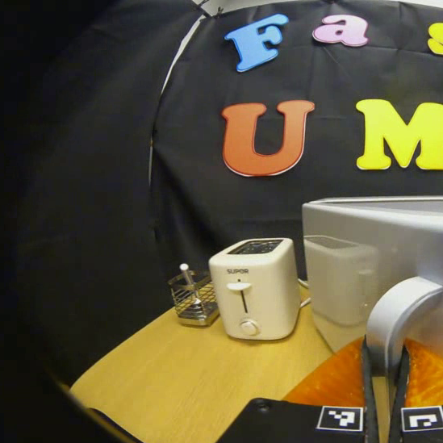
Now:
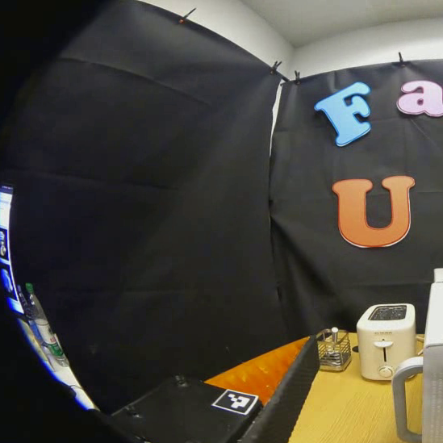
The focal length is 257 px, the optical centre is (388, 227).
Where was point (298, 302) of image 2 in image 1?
[177, 246]
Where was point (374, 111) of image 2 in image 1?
[286, 39]
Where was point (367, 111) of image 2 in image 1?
[278, 39]
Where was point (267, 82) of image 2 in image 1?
[186, 17]
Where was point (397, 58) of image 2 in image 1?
out of view
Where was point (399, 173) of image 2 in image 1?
[299, 98]
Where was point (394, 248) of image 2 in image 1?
[282, 178]
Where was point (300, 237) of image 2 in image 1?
[182, 170]
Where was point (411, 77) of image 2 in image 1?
[337, 12]
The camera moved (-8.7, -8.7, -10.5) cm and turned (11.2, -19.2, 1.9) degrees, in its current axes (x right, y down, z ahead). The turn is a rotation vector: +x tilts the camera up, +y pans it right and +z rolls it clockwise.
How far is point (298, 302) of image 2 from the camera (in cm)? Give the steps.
Same point in image 1: (177, 246)
Lens distortion: too large to triangulate
Depth ≈ 88.3 cm
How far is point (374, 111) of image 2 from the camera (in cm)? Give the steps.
Same point in image 1: (286, 39)
Lens distortion: too large to triangulate
Depth ≈ 100.5 cm
